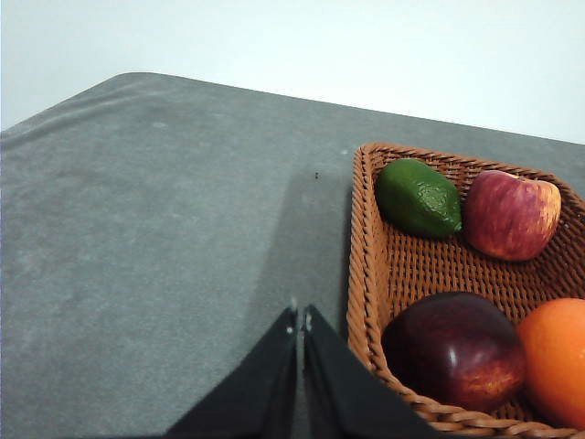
<question>If the image were flipped left-to-right, on which side of the green lime-like fruit at (419, 198) would the red-yellow apple at (510, 214) be, right or left?</question>
<answer>Left</answer>
<question>Would a small pan to the right move the dark red apple at (453, 347) closer to the edge of the picture?</question>
<answer>No</answer>
<question>If a text caption were centered exactly between the green lime-like fruit at (419, 198) and the red-yellow apple at (510, 214), on which side of the caption would the red-yellow apple at (510, 214) be: right or left?</question>
<answer>Right</answer>
<question>Comparing closeness to the camera, which of these claims is accurate: the red-yellow apple at (510, 214) is nearer or the dark red apple at (453, 347) is nearer?</question>
<answer>The dark red apple is nearer</answer>
<question>Zoomed in at the top of this image and scrolling down, which of the green lime-like fruit at (419, 198) or the orange fruit at (558, 360) comes into view first?</question>
<answer>The green lime-like fruit</answer>
<question>Towing the orange fruit at (558, 360) and the green lime-like fruit at (419, 198) away from the lens together, is the green lime-like fruit at (419, 198) the trailing one?</question>
<answer>No</answer>
